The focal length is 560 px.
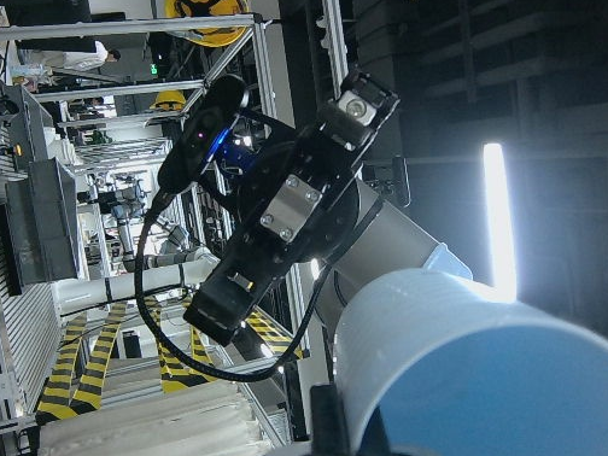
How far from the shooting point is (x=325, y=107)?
0.285m

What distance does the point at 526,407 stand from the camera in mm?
185

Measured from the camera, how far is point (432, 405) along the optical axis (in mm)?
206

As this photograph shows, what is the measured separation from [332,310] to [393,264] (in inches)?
5.86

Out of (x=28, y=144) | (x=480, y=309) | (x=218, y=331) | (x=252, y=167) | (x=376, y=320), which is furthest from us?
(x=28, y=144)

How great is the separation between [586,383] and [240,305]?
172 mm

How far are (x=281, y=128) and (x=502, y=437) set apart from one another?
22.5cm

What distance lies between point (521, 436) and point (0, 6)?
7.555 feet

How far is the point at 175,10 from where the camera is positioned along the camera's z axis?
1813 mm

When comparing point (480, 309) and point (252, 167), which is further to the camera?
point (252, 167)

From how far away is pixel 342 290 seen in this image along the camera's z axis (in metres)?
0.540

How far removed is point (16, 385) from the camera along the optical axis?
5.299 feet

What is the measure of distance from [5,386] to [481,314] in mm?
1765

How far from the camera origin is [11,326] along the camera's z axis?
1685 millimetres

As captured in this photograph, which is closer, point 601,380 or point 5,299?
point 601,380

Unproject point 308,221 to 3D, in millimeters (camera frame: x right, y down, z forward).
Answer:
(2, -4, 312)

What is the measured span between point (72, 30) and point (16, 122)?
49.0 cm

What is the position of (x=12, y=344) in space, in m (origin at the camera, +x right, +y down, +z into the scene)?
(-0.869, 0.348, 1.664)

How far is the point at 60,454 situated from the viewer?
2.536m

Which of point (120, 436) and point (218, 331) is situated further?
point (120, 436)

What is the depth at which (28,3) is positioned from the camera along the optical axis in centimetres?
199.8

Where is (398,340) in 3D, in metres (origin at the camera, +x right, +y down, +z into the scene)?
(0.025, 0.029, 0.146)

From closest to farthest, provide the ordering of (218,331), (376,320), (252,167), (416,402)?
(376,320) → (416,402) → (218,331) → (252,167)
